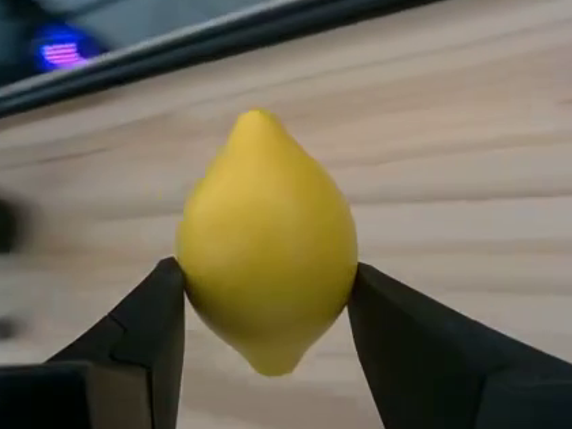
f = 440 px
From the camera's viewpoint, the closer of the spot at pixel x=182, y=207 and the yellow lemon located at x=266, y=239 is the yellow lemon located at x=266, y=239.
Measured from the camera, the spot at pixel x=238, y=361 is 12.0 inches away.
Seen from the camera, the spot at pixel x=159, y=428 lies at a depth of 2.6 inches.
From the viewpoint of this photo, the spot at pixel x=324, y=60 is 13.1 inches away.
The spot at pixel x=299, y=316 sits 3.9 inches from the camera.
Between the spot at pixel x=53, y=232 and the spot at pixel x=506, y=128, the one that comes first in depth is the spot at pixel x=506, y=128.
